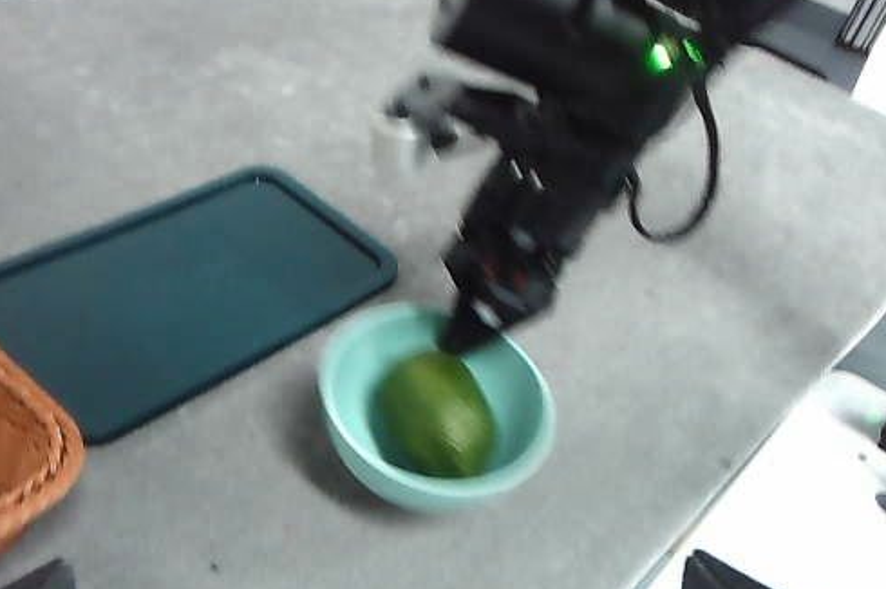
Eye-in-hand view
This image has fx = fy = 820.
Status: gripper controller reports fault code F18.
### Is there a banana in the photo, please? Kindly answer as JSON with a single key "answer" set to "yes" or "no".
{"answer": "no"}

### how far forward along the approach axis is the spot at 514,470 relative to the finger tips
[cm]
Approx. 28.0 centimetres.

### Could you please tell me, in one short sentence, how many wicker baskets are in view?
There is one wicker basket partly in view.

### The avocado at 438,412 — how far ahead of the fingertips along the approach axis? [cm]
Approx. 30.8 centimetres.

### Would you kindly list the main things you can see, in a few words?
Robot arm, bowl, green fruit, dark tray, woven basket, grey table.

### left/right distance from the fingertips to the avocado at 438,412
[cm]
3.0 centimetres to the right.

### Is the spot at 514,470 on the gripper's right or left side?
Right.

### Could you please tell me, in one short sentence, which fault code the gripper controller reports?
The gripper controller reports fault code F18.

